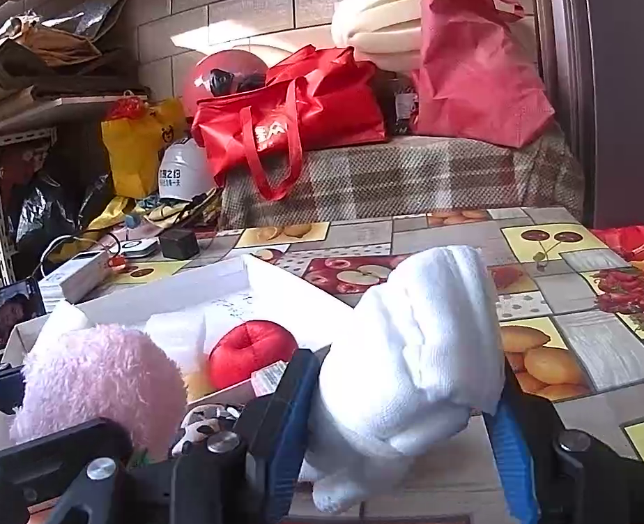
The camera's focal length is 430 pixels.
estimated depth of the surface at (456, 181)	0.76 meters.
depth to the surface at (429, 521)	0.18 meters.
depth at the surface at (451, 123)	0.74 meters.
the surface at (165, 301) z-depth	0.47 meters.
estimated 3D distance, the surface at (429, 521) to the surface at (451, 123)	0.71 meters.
